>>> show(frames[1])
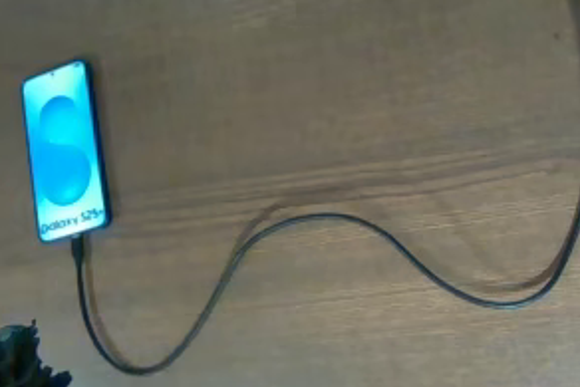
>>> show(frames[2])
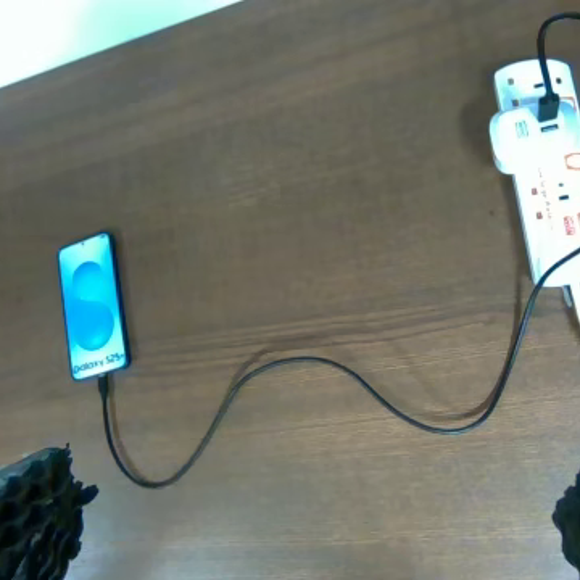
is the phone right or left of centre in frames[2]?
left

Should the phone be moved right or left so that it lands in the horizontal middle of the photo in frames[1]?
right

